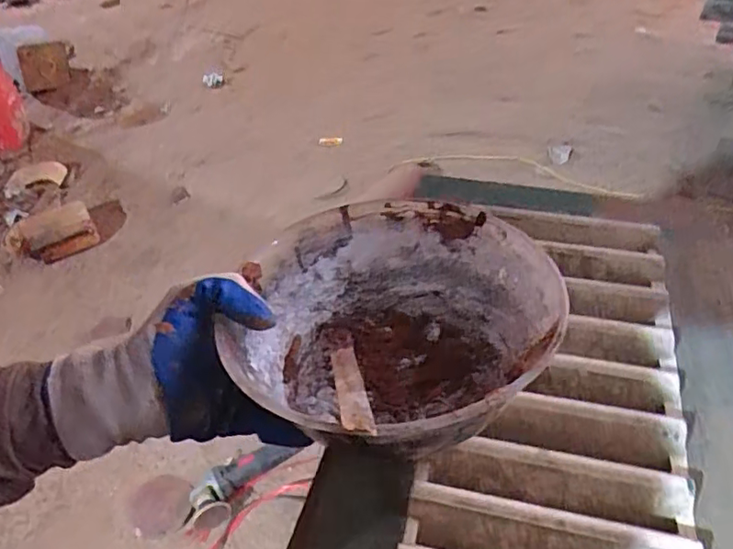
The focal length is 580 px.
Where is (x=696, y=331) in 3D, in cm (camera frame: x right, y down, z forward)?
(26.4, 4.6, 46.4)

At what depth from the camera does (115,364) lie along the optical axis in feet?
1.14

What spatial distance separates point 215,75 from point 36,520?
191.0 cm

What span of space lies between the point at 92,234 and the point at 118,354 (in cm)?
183.5

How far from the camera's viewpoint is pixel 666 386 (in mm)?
420

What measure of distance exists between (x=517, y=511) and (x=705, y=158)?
7.724ft

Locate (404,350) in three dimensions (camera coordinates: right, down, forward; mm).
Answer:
(28, 55, 419)

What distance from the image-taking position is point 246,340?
1.256 ft

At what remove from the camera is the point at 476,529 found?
0.36 m

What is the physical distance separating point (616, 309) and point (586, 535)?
0.642 ft

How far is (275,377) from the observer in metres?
0.40

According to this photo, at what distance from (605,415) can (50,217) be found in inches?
85.79

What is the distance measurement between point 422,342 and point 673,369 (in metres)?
0.19

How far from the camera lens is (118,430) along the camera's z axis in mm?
347

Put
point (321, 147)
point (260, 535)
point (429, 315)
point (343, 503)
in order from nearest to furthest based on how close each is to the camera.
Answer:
point (343, 503) < point (429, 315) < point (260, 535) < point (321, 147)

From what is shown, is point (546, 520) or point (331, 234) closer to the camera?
point (546, 520)

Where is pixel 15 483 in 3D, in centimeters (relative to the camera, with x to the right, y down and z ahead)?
(-21.0, 12.5, 34.6)

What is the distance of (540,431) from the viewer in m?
0.40

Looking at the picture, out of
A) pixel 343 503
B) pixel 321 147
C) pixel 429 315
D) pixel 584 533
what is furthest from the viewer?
pixel 321 147

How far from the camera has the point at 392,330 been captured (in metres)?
0.43

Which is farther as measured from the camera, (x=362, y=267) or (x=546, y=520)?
(x=362, y=267)

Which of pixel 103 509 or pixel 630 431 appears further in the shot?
pixel 103 509

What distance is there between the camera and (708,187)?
237.5cm
